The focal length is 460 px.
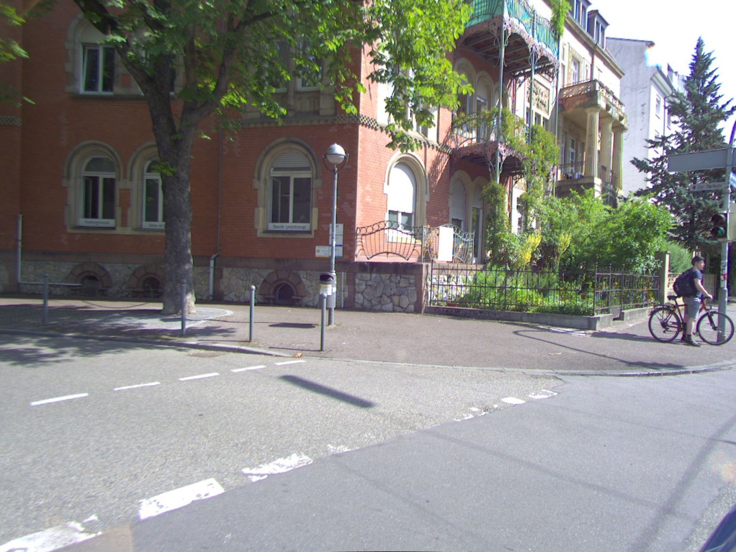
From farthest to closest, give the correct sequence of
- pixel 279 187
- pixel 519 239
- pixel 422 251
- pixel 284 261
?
pixel 279 187, pixel 519 239, pixel 284 261, pixel 422 251

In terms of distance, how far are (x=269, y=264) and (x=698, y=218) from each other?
21.6 metres

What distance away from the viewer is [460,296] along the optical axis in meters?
12.7

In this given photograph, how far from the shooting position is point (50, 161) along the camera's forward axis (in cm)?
1486

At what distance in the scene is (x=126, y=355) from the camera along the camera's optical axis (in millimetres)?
6919

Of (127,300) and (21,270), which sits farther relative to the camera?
(21,270)

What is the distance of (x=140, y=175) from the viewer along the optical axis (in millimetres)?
14871

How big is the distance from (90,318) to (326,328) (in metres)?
5.09

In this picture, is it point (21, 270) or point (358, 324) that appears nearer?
point (358, 324)

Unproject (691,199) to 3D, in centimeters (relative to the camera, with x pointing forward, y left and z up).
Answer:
(2004, -1474, 335)

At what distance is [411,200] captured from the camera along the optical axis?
14828 mm

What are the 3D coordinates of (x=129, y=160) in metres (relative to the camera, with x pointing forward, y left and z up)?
(14.66, 7.44, 3.49)

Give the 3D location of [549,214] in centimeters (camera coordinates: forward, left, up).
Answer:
(1597, -647, 211)

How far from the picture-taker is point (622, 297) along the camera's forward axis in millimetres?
13636

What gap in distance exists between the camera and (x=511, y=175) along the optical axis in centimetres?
1913

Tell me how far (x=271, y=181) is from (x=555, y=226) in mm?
9663

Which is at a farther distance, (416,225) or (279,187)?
(279,187)

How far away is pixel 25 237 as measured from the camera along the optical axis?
15.0m

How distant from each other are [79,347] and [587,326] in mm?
10242

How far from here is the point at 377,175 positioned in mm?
13331

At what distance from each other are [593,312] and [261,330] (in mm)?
7591

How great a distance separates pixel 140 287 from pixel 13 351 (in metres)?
7.77

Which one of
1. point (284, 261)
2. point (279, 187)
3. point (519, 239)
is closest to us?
point (284, 261)
